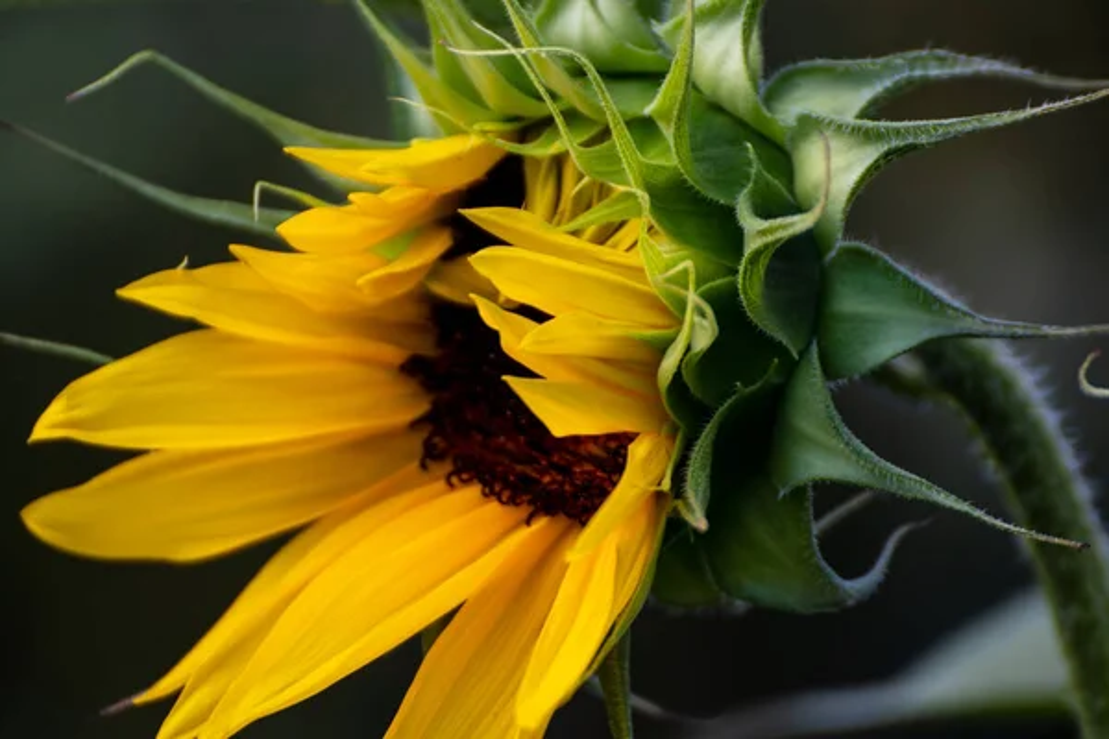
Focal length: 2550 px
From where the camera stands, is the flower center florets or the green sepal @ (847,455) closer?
the green sepal

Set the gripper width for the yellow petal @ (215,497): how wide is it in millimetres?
around 13mm

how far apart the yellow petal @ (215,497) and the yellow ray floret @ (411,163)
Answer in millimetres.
around 56mm

